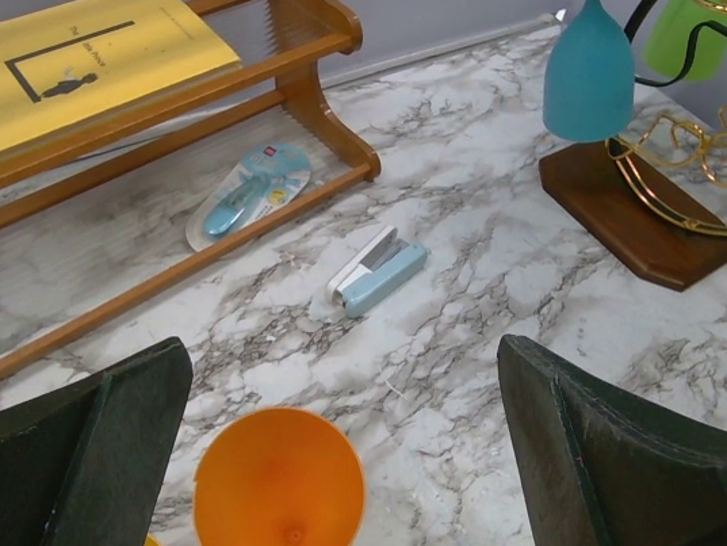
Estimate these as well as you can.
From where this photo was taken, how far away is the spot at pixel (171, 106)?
421 millimeters
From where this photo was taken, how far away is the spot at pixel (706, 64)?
523 millimeters
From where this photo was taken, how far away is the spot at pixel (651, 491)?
70 millimeters
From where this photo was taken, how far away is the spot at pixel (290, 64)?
467 millimeters
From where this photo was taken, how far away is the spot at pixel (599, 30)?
438 millimeters
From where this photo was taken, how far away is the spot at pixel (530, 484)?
122 millimeters
